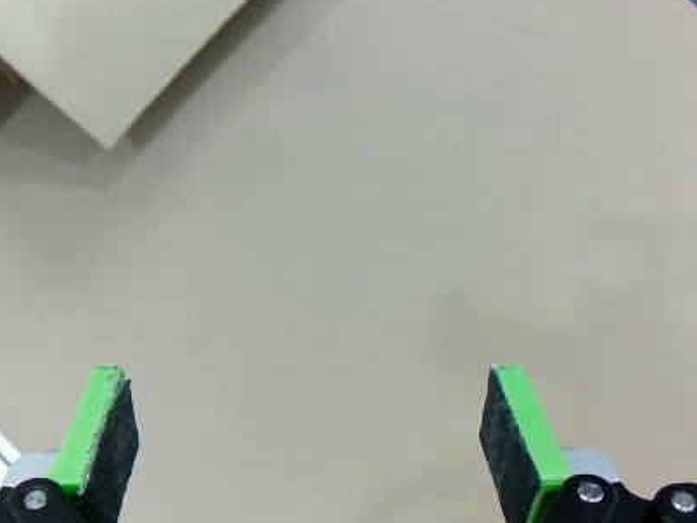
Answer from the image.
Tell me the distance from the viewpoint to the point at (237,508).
380 mm
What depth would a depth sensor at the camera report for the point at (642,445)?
395 mm
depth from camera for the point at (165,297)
393 mm
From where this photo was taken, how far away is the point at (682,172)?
418 mm
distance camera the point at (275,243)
399 mm
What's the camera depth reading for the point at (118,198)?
395 mm
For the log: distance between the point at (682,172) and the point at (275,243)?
301 mm
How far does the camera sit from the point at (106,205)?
395 mm
